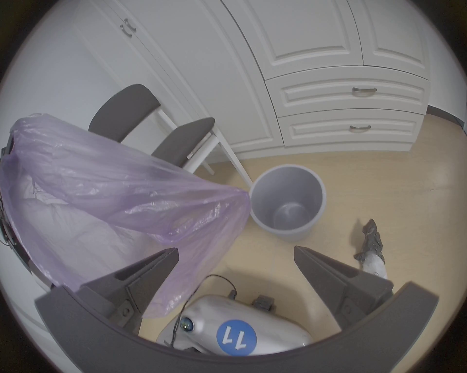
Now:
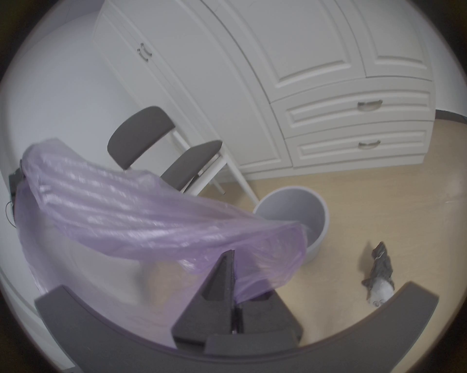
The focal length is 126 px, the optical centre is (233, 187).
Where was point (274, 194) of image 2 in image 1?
[270, 172]
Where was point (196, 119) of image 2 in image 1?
[184, 96]
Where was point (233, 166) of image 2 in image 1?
[226, 145]
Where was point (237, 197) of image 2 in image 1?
[228, 177]
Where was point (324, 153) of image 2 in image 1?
[316, 133]
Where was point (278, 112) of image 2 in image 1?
[272, 90]
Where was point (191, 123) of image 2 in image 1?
[178, 101]
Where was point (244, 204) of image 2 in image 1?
[237, 183]
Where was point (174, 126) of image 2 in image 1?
[159, 104]
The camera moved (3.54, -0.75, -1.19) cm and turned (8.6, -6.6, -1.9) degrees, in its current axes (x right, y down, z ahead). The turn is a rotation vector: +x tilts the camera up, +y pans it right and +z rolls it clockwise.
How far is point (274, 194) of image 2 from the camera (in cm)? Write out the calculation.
In image 1: (270, 172)
Lens distortion: small
Corrected for the turn = (270, 172) rotated by (-8.6, 6.6, 1.9) degrees = (286, 192)
Disparity in x = 286 − 274 = 12 px
Pixels from centre = 286 − 233 = 53 px
Depth = (focal length × move right − pixels from centre × move ahead) / disparity = (126 × 3.54 − 53 × (-1.19)) / 12 = (446.04 − (-63.07)) / 12 = 509.11 / 12 = 42.4 cm
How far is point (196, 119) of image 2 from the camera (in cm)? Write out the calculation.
In image 1: (184, 96)
Lens distortion: too large to triangulate
Depth ≈ 65.2 cm
